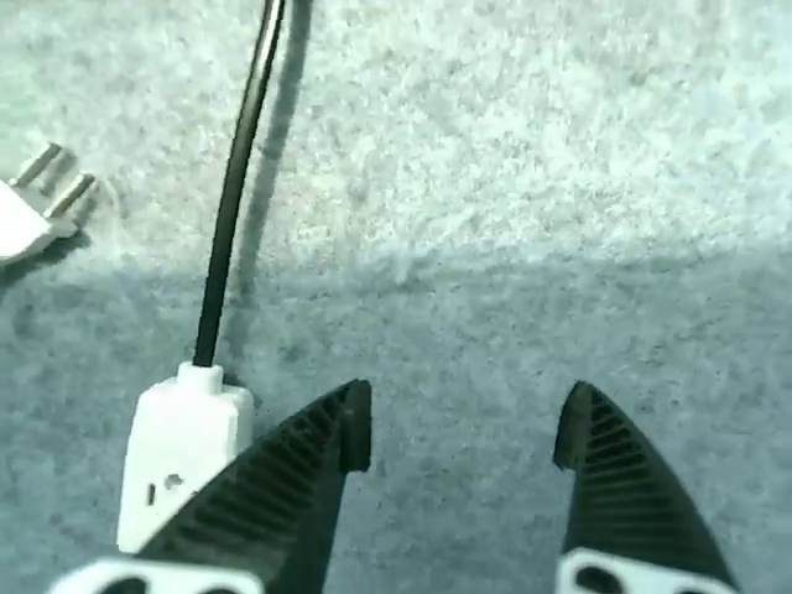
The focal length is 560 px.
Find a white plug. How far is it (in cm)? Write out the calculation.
Position in the image: (31, 225)
Edge pixels: (14, 178), (58, 238)
Size in pixels = √((58 − 14)² + (238 − 178)²) = 74 px
Real size ≈ 2.0 cm
Distance = focal length × real size ÷ size in pixels = 560 × 2.0 ÷ 74 = 15.1 cm
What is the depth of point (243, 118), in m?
0.14
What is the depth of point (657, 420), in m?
0.16
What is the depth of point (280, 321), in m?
0.16
